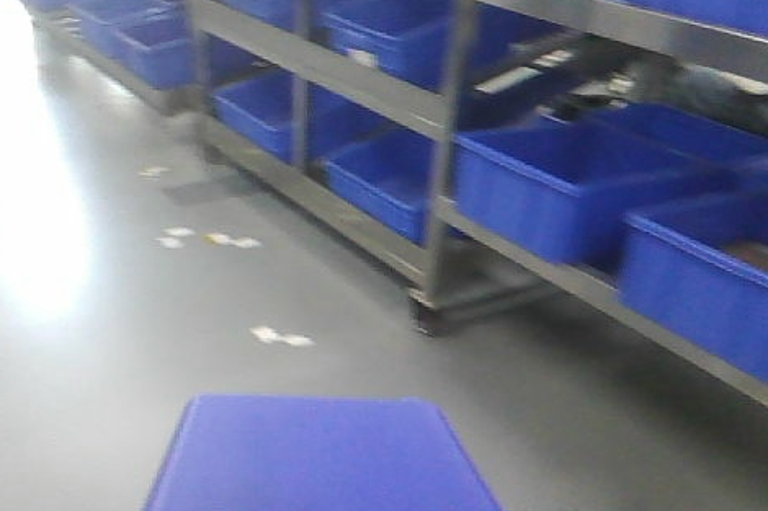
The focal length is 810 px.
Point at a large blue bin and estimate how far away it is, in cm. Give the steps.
Location: (554, 188)
Opposite edges: (456, 193), (696, 193)
Apparent span = 696 - 456 = 240 px
Actual span: about 49.1 cm
Depth = focal length * actual span / apparent span = 810 * 49.1 / 240 = 165.7 cm
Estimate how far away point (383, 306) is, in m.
2.194
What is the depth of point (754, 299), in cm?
128.4
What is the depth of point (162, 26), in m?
3.249
